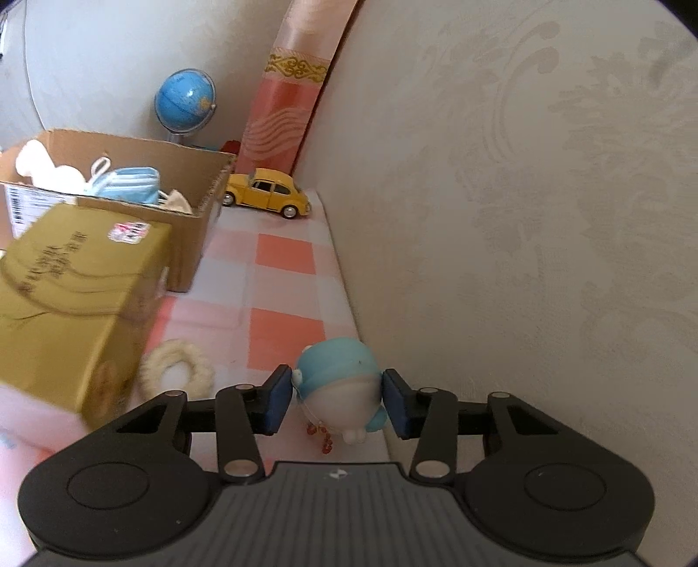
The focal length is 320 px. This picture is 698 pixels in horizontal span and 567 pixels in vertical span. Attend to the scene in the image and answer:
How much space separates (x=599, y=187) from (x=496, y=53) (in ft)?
0.404

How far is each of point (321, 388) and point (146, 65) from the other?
4.149ft

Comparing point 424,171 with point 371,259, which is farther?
point 371,259

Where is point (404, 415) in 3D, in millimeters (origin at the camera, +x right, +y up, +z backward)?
(20, -37, -98)

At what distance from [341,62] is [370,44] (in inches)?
8.14

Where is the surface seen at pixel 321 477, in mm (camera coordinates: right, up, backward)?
(-4, -33, -53)

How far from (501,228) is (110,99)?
1.339 metres

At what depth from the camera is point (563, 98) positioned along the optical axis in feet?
0.330

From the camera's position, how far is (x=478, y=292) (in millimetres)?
146

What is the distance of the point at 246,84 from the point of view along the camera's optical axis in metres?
0.920

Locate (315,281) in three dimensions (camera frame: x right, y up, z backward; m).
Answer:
(-0.022, 0.016, -0.284)

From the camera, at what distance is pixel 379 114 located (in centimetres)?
30.8

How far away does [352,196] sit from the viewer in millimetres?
337

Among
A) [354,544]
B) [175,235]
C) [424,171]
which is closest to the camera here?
[354,544]

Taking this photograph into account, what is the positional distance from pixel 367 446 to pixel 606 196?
0.175 meters

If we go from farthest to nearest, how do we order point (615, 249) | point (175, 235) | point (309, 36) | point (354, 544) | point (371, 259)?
point (309, 36) > point (371, 259) > point (175, 235) > point (615, 249) > point (354, 544)

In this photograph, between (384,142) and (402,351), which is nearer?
(402,351)

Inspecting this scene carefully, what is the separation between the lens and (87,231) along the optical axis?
0.136m

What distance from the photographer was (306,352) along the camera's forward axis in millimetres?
151

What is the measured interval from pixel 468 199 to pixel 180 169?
10.17 inches

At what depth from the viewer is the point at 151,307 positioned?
0.165 meters

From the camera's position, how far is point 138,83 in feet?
2.624

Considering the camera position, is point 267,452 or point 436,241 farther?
point 436,241
